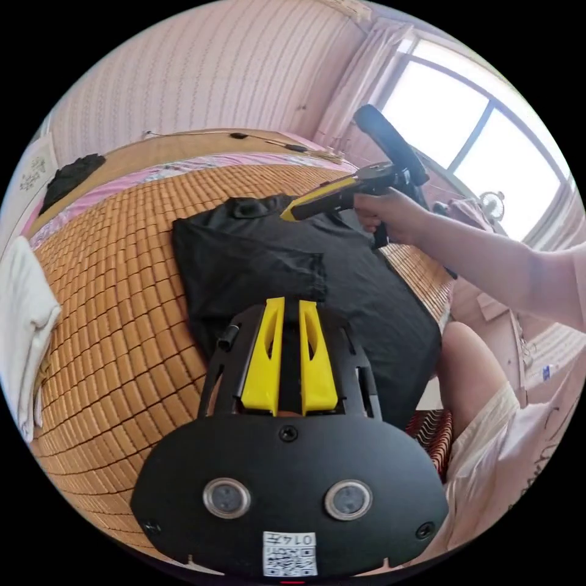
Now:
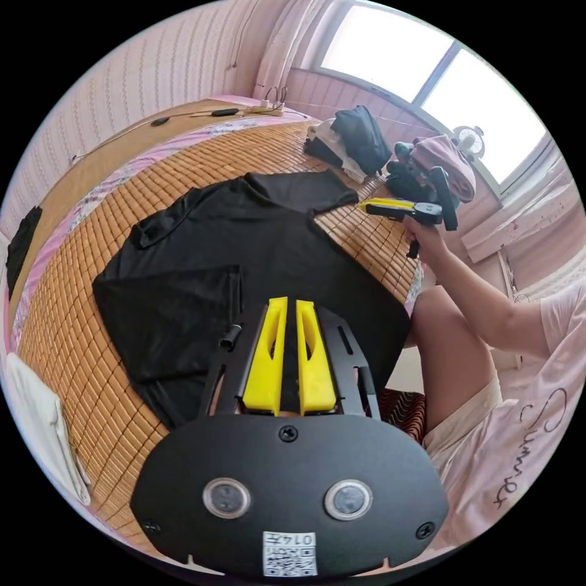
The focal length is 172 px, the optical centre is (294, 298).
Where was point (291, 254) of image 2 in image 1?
[360, 262]
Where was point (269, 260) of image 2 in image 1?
[344, 261]
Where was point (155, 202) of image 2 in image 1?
[246, 191]
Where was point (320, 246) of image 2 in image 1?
[380, 264]
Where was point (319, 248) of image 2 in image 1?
[379, 265]
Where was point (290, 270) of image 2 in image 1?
[360, 273]
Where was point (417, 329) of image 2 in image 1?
[446, 351]
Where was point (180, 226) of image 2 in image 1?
[273, 215]
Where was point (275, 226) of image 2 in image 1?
[348, 240]
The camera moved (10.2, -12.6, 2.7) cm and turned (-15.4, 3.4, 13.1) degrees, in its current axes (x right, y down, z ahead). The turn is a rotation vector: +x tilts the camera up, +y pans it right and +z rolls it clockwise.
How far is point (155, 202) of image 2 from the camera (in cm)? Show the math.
Same point in image 1: (246, 191)
Lens distortion: too large to triangulate
Depth by eye ≈ 28.7 cm
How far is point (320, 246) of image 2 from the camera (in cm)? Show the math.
Same point in image 1: (380, 264)
Lens distortion: too large to triangulate
Depth by eye ≈ 33.4 cm
